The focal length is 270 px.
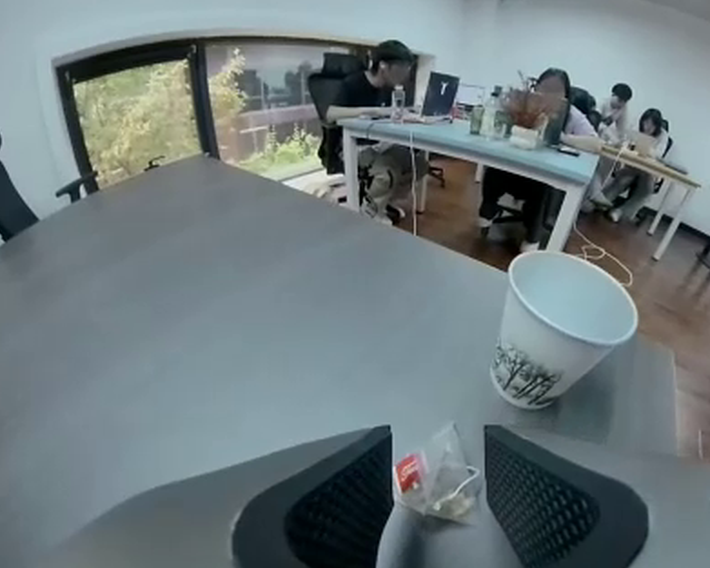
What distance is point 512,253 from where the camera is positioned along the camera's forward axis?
1.546m

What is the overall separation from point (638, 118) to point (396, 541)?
13.684ft

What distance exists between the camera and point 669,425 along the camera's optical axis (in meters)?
0.096

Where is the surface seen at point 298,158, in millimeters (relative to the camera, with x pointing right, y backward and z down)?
(-561, -2529, -1155)

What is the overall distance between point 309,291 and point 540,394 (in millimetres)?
210

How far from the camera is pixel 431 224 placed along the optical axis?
1879 millimetres

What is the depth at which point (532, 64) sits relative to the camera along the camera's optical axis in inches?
96.07

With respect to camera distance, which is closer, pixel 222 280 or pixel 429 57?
pixel 222 280

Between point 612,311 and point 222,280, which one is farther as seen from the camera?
point 222,280

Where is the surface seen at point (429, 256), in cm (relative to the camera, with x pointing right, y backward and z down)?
(8.2, -29.9, -3.1)

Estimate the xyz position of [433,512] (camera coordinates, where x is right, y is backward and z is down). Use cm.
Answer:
(3.2, -11.1, 11.8)

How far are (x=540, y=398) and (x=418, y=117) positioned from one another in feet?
4.698

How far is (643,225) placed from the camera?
6.108ft

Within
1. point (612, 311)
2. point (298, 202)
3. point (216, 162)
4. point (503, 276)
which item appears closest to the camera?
point (612, 311)

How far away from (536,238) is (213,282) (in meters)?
1.665

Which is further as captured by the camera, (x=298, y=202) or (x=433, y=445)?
(x=298, y=202)

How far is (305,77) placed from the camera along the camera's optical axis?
214.7 cm

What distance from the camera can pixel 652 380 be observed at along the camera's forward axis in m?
0.127

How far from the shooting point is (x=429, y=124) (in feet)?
3.944

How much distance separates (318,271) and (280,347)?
0.099 metres

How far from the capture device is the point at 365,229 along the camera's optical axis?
1.181 ft

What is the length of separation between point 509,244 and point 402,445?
6.016 ft

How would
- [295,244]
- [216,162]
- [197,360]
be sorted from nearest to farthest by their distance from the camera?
1. [197,360]
2. [295,244]
3. [216,162]
